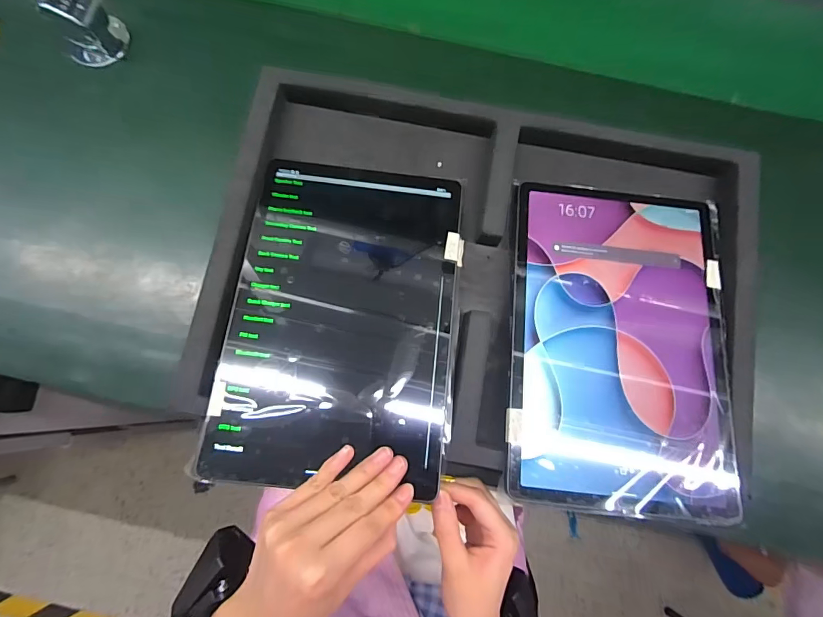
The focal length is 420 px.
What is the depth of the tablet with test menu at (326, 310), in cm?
32.1
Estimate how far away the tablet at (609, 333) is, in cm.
33.3
